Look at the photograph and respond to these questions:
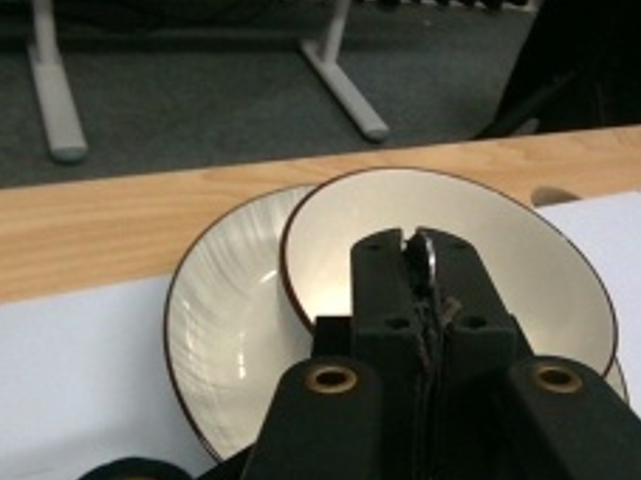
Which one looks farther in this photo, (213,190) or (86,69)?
(86,69)

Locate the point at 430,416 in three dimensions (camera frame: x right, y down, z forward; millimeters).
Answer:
(15, 24, 82)

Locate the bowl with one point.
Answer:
(540, 264)

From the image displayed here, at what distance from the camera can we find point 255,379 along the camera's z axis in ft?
0.751

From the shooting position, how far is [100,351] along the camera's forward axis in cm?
23.7

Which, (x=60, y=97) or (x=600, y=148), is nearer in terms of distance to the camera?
(x=600, y=148)

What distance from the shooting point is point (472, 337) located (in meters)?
0.078

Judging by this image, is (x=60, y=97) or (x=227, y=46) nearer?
(x=60, y=97)

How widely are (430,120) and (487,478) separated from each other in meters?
1.745

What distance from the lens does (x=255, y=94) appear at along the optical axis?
166.3cm

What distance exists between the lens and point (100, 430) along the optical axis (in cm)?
21.3

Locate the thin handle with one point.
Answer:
(430, 269)

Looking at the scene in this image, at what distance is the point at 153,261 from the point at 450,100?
5.588ft

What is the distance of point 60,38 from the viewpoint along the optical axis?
5.494ft

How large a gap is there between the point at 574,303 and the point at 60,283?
220 millimetres

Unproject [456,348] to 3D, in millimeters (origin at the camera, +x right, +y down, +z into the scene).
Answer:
(18, 14, 79)

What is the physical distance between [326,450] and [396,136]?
5.337 ft

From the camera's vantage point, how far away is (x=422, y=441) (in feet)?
0.271

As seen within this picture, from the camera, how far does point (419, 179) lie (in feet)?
0.787
